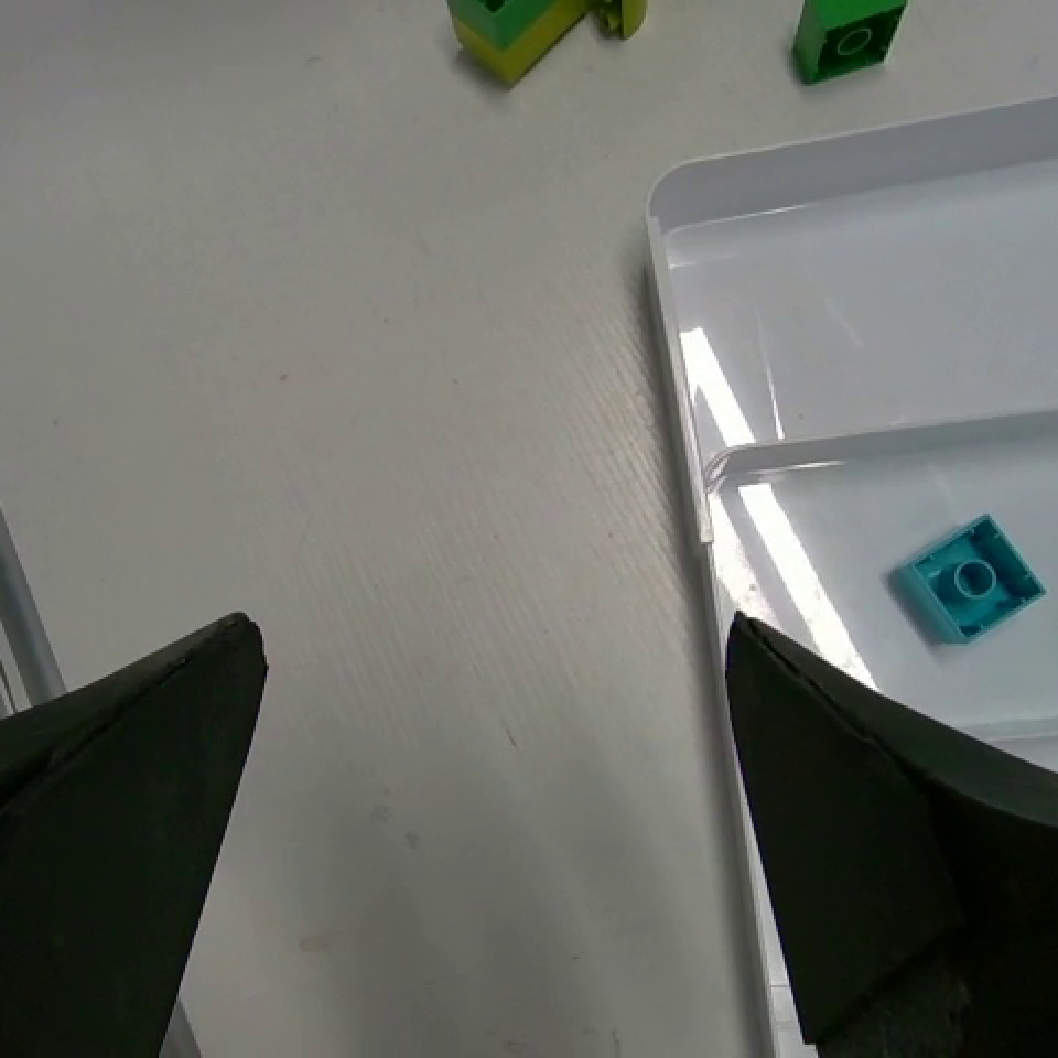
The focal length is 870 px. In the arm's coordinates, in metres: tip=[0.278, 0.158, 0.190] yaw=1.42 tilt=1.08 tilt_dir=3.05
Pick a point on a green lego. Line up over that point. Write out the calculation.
Green lego: pixel (845, 34)
Spot straight below the gripper: (562, 675)
Error right in the picture ≈ 0.110 m
Error up in the picture ≈ 0.237 m
Picture right, in the arm's axes = (cos(yaw), sin(yaw)) = (cos(1.42), sin(1.42)) = (0.150, 0.989)
Picture up, in the arm's axes = (-sin(yaw), cos(yaw)) = (-0.989, 0.150)
Move = error right × picture right + error up × picture up = 0.110 × (0.150, 0.989) + 0.237 × (-0.989, 0.150) = (-0.218, 0.144) m
Target = tip + move = (0.278, 0.158) + (-0.218, 0.144) = (0.060, 0.302) m
Length of the move = √((-0.218)² + 0.144²) = 0.261 m
Lined up to begin with (within 0.02 m)? 0.261 ≥ 0.02, so no
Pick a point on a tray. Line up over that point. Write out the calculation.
Tray: pixel (898, 364)
Spot straight below the gripper: (562, 675)
Error right in the picture ≈ 0.126 m
Error up in the picture ≈ 0.114 m
Picture right, in the arm's axes = (cos(yaw), sin(yaw)) = (cos(1.42), sin(1.42)) = (0.150, 0.989)
Picture up, in the arm's axes = (-sin(yaw), cos(yaw)) = (-0.989, 0.150)
Move = error right × picture right + error up × picture up = 0.126 × (0.150, 0.989) + 0.114 × (-0.989, 0.150) = (-0.094, 0.142) m
Target = tip + move = (0.278, 0.158) + (-0.094, 0.142) = (0.184, 0.300) m
Length of the move = √((-0.094)² + 0.142²) = 0.170 m
Lined up to begin with (within 0.02 m)? 0.170 ≥ 0.02, so no
